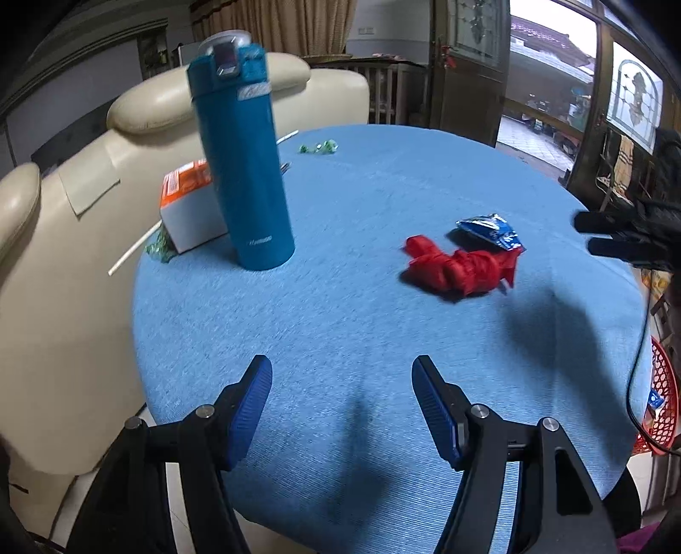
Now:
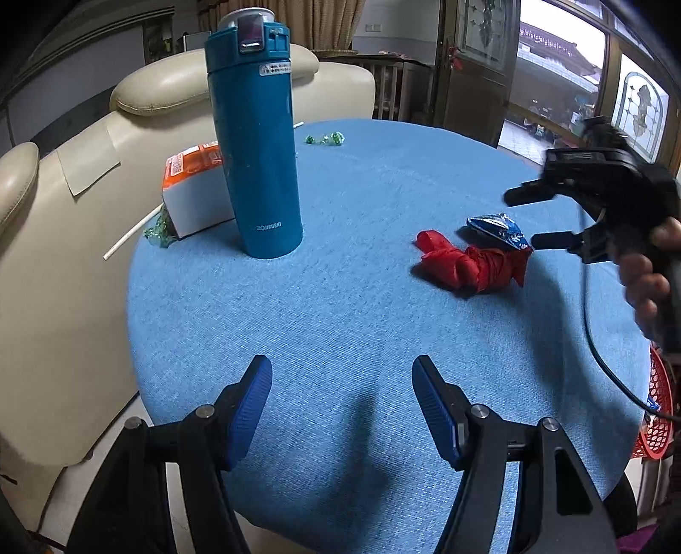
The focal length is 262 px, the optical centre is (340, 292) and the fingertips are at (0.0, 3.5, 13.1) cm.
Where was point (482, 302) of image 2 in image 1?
[470, 305]
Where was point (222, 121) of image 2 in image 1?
[208, 143]
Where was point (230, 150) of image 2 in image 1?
[218, 168]
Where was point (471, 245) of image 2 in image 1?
[459, 249]
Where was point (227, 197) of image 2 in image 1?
[219, 214]
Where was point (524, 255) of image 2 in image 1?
[514, 256]
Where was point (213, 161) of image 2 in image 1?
[207, 178]
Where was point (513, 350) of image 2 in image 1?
[502, 352]
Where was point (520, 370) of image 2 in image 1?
[510, 371]
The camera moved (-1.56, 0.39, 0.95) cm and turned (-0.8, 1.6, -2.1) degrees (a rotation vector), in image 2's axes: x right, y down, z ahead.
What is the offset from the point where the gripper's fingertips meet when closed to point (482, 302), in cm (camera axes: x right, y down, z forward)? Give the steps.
In image 1: (470, 305)
Lens distortion: too large to triangulate
Depth by eye ≈ 21.6 cm
Right of the camera ≈ 13.2 cm
Down from the camera ≈ 0.8 cm
From the fingertips = (right, down, depth) - fingertips = (13.2, 0.8, 21.6) - (0.0, 3.5, 13.1) = (13.2, -2.7, 8.5) cm
Is that point where the fingertips would close? no
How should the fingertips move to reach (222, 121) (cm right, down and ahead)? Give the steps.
In image 1: (208, 143)
Lens distortion: large, but it mostly cancels out here
Without the rotation = (208, 143) rotated by (0.8, -1.6, 2.1) degrees = (203, 131)
Shift in x = 203 - 222 = -19 px
Pixels from centre = 203 - 340 = -137 px
Depth = (focal length * move right - pixels from centre * move ahead) / shift = (262 * (-1.56) - (-137) * 0.95) / (-19) = (-408.72 - (-130.15)) / (-19) = -278.57 / (-19) = 14.7 cm
Right of the camera ≈ -8.6 cm
Down from the camera ≈ -12.5 cm
From the fingertips = (right, down, depth) - fingertips = (-8.6, -12.5, 14.7) - (0.0, 3.5, 13.1) = (-8.6, -16.0, 1.6) cm
Is that point where the fingertips would close? no
